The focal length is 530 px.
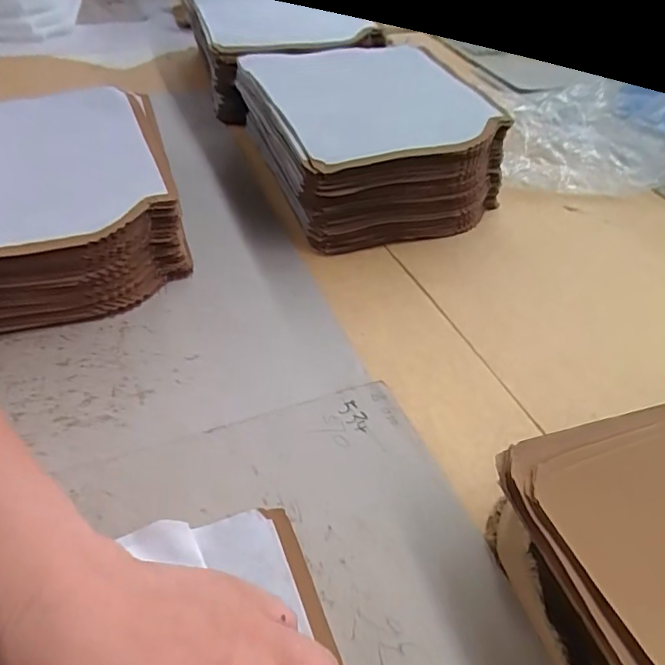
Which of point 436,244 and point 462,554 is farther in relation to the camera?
point 436,244

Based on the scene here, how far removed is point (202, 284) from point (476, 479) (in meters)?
0.265

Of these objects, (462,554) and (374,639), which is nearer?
(374,639)

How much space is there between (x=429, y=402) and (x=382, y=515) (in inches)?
3.79

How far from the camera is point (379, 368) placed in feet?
1.308

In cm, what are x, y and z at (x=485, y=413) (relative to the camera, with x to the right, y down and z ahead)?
(10.8, 5.7, 37.5)

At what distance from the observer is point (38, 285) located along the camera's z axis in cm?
36.9

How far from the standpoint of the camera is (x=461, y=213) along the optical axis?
0.531 m

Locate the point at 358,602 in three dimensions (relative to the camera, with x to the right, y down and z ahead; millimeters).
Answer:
(14, 143, 280)

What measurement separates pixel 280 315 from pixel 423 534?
199mm

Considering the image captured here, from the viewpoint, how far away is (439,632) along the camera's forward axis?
271mm

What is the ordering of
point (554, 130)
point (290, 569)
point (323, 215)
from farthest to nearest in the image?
point (554, 130) > point (323, 215) > point (290, 569)

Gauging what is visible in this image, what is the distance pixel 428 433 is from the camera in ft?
1.189

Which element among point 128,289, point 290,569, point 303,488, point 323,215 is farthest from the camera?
point 323,215

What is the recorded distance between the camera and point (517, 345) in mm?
418

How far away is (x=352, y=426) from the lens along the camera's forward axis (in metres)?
0.358

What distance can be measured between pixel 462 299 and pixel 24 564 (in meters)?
0.365

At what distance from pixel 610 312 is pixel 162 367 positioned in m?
0.370

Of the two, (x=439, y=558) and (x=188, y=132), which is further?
(x=188, y=132)

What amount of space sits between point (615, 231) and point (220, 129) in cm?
45.9

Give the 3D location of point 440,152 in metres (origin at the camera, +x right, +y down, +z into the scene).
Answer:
(0.098, -0.162, 0.478)

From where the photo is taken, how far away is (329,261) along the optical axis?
0.492 m

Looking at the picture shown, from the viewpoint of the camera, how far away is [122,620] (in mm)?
195
